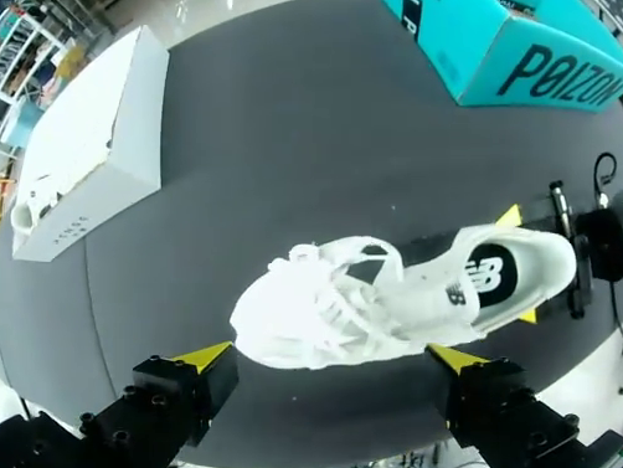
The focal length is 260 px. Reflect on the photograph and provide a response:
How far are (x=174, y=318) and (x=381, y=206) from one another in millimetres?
269

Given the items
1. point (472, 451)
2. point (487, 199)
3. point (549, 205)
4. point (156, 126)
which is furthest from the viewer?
point (472, 451)

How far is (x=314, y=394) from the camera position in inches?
9.47

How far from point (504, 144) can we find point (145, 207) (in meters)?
0.47

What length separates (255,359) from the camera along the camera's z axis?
0.21 m

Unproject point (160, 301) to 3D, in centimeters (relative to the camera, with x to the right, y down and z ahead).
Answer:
(-18.8, 7.9, 27.8)

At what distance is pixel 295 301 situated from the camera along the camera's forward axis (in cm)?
18.9

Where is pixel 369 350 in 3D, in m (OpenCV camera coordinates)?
(0.039, 0.081, 0.166)

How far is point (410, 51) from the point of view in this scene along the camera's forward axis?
28.4 cm

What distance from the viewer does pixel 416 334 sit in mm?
155

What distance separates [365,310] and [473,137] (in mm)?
249

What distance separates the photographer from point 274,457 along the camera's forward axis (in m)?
0.23

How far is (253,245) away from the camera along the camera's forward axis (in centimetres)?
27.1

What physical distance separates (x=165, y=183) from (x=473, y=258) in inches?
14.13

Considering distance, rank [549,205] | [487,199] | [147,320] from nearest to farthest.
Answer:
[549,205] < [487,199] < [147,320]

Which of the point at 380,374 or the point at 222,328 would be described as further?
the point at 222,328

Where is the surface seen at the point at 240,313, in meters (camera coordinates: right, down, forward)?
(-0.061, 0.067, 0.210)

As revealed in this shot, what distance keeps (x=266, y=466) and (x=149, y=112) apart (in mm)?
494

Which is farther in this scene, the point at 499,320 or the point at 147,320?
the point at 147,320

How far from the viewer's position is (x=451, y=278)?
158 mm

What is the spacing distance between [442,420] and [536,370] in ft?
0.47

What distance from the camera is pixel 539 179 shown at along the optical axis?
0.778ft

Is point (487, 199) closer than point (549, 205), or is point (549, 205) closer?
point (549, 205)
